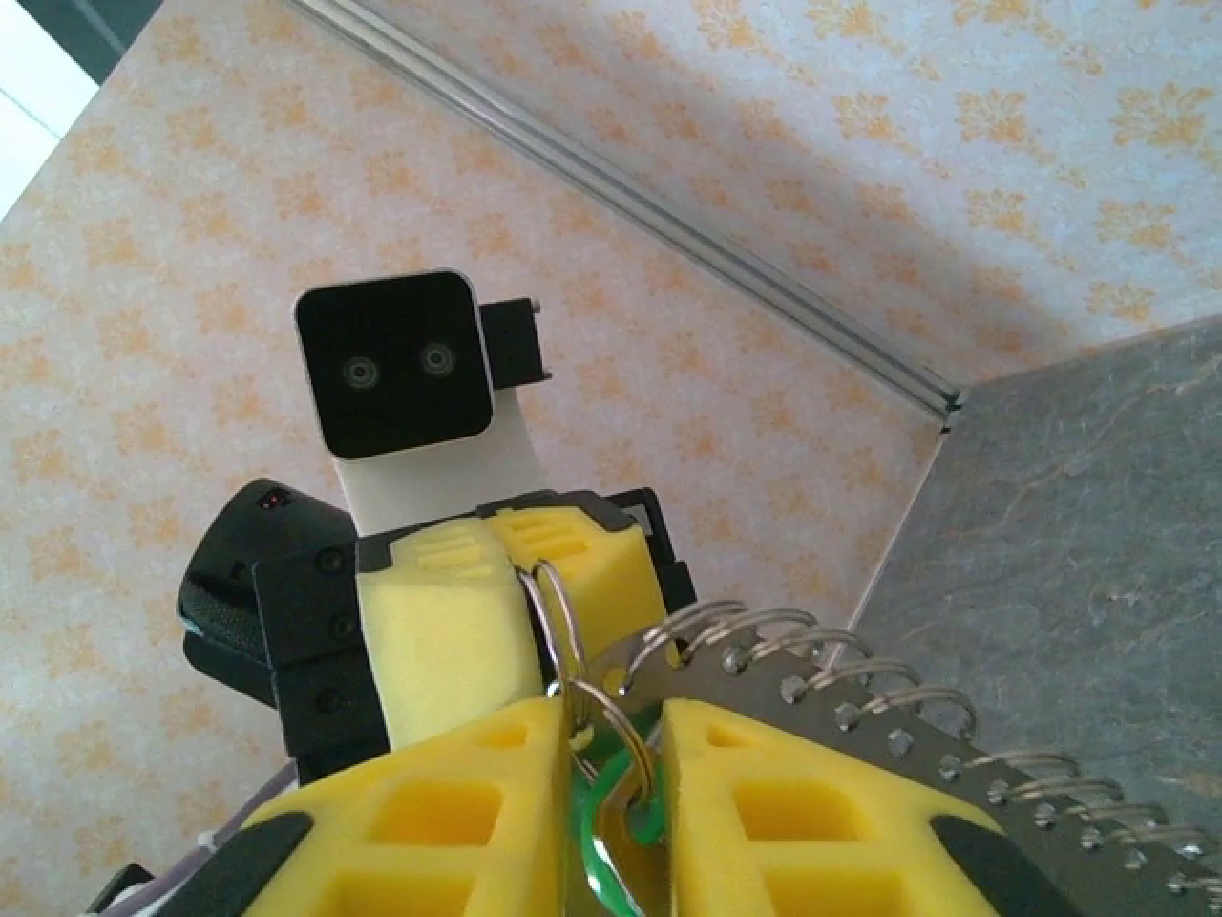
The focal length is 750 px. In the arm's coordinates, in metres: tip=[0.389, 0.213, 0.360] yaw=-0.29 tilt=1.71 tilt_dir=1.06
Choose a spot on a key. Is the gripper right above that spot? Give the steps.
Key: at (611, 837)
Going straight down, the gripper lands at: (621, 733)
Error right in the image ≈ -0.010 m
Error up in the image ≈ -0.005 m
Image right, in the arm's axes = (cos(yaw), sin(yaw)) = (cos(-0.29), sin(-0.29)) = (0.958, -0.286)
Image up, in the arm's axes = (-sin(yaw), cos(yaw)) = (0.286, 0.958)
Move = error right × image right + error up × image up = -0.010 × (0.958, -0.286) + (-0.005) × (0.286, 0.958) = (-0.011, -0.002) m
New position = tip + move = (0.389, 0.213) + (-0.011, -0.002) = (0.378, 0.211) m
Distance to move = √((-0.011)² + (-0.002)²) = 0.011 m
Lined up (within 0.02 m)? 0.011 < 0.02, so yes
